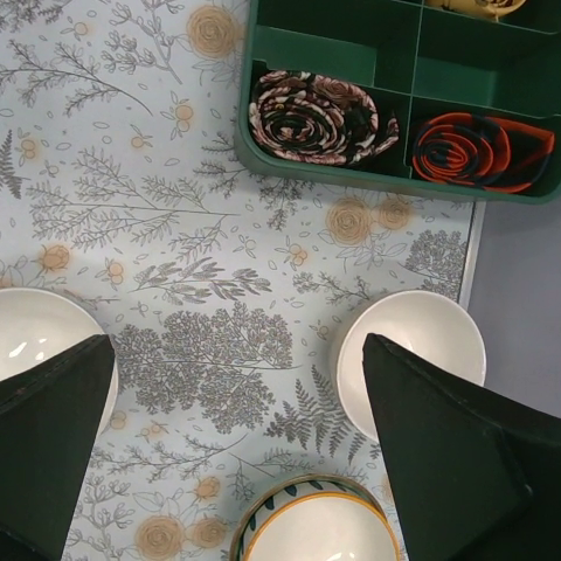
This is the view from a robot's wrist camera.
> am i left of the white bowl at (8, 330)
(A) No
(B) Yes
A
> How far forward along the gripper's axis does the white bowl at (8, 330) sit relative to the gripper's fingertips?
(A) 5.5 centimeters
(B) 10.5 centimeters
B
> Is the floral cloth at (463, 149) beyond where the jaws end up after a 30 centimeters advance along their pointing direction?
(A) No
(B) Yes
A
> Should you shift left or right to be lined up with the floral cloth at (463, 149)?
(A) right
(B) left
A
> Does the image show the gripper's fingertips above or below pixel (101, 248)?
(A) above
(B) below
B
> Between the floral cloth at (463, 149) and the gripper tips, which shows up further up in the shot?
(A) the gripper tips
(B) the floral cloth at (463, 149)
B
